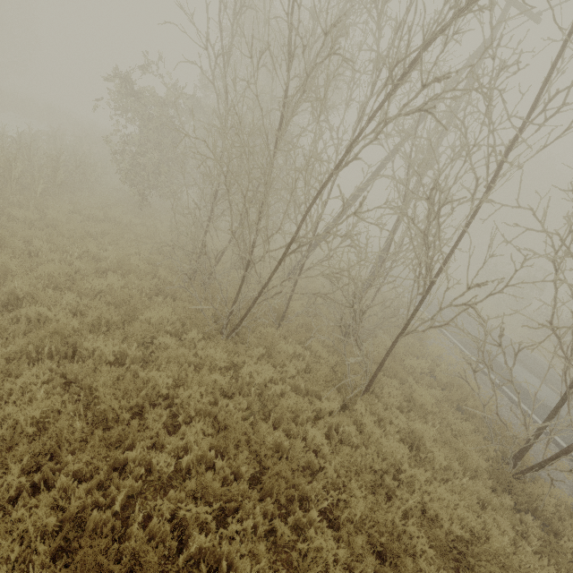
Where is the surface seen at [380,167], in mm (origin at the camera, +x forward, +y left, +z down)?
(10898, -3559, -4513)

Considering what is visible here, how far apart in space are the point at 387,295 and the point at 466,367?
5.23 meters

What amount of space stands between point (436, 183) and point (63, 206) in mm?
11751

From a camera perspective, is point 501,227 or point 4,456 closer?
point 4,456

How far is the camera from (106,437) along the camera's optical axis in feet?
13.6

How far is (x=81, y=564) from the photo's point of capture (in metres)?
2.92

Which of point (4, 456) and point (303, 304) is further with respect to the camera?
point (303, 304)

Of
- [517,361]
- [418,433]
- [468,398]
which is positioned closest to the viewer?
[418,433]

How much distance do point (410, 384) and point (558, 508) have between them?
12.3 feet

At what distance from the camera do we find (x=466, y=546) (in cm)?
492

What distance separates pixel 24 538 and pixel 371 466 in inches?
199

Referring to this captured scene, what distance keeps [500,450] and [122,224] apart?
14.3 metres

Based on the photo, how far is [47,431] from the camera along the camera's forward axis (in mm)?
3797

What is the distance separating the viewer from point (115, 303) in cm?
689

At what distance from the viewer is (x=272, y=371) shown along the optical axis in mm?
6555

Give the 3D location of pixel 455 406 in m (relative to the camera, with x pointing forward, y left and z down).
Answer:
(8.33, -4.91, 3.50)

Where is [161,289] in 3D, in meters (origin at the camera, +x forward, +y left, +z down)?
(8.72, 3.80, 0.10)

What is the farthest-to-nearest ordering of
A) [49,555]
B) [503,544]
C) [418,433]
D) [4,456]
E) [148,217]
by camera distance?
[148,217] → [418,433] → [503,544] → [4,456] → [49,555]

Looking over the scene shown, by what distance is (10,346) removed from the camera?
4617mm

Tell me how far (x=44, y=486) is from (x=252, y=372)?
3532 millimetres

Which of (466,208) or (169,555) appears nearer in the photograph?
(169,555)

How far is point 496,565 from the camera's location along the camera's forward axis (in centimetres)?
425

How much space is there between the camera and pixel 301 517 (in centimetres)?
423
